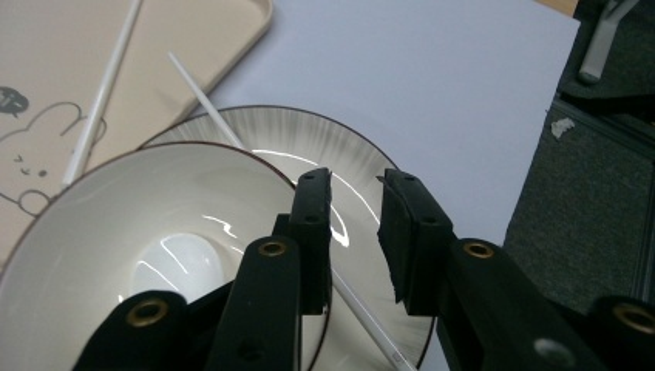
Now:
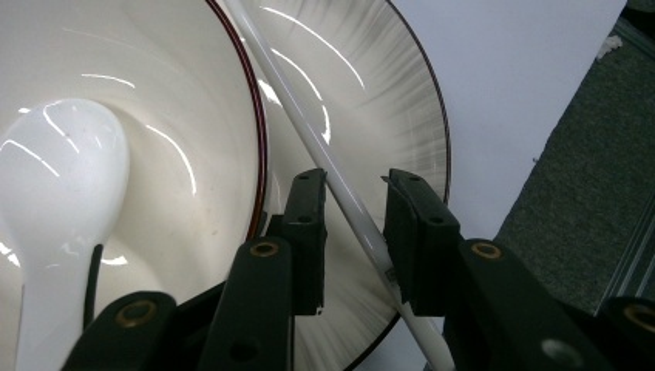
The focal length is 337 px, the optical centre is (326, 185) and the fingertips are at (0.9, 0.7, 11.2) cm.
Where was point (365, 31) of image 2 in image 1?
[367, 170]
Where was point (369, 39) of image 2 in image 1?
[371, 174]
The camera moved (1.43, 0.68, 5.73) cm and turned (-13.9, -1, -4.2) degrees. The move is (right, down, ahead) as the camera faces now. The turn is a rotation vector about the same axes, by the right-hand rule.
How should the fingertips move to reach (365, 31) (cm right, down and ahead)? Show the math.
Same point in image 1: (367, 170)
Lens distortion: small
Corrected for the turn = (367, 170) rotated by (13.9, 1, 4.2) degrees = (379, 89)
Disparity in y = 89 − 31 = 58 px
Pixels from centre = 89 − 185 = -96 px
Depth = (focal length × move down − pixels from centre × move ahead) / disparity = (337 × 0.68 − (-96) × 5.73) / 58 = (229.16 − (-550.08)) / 58 = 779.24 / 58 = 13.4 cm
Right of the camera = (x − centre x) × depth / focal length = (365 − 326) × 13.4 / 337 = 1.6 cm
Down from the camera = (y − centre y) × depth / focal length = (31 − 185) × 13.4 / 337 = -6.1 cm
From the fingertips = (right, down, depth) − fingertips = (1.6, -6.1, 13.4) − (0.9, 0.7, 11.2) = (0.7, -6.8, 2.2) cm
Between the fingers? no
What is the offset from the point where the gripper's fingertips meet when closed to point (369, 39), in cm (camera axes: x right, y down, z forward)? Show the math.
Same point in image 1: (371, 174)
Lens distortion: small
Corrected for the turn = (371, 174) rotated by (13.9, 1, 4.2) degrees = (383, 94)
Disparity in y = 94 − 39 = 55 px
Pixels from centre = 94 − 185 = -91 px
Depth = (focal length × move down − pixels from centre × move ahead) / disparity = (337 × 0.68 − (-91) × 5.73) / 55 = (229.16 − (-521.43)) / 55 = 750.59 / 55 = 13.6 cm
Right of the camera = (x − centre x) × depth / focal length = (369 − 326) × 13.6 / 337 = 1.7 cm
Down from the camera = (y − centre y) × depth / focal length = (39 − 185) × 13.6 / 337 = -5.9 cm
From the fingertips = (right, down, depth) − fingertips = (1.7, -5.9, 13.6) − (0.9, 0.7, 11.2) = (0.8, -6.6, 2.4) cm
Between the fingers? no
